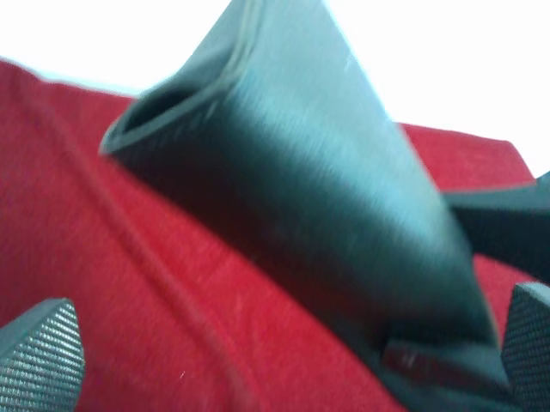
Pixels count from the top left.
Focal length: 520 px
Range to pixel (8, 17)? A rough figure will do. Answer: 35 centimetres
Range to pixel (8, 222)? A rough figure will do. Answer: 33 centimetres
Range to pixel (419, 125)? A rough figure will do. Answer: 64 centimetres
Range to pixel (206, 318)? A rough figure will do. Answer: 38 centimetres
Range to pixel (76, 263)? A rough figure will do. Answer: 34 centimetres
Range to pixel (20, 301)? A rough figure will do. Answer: 31 centimetres
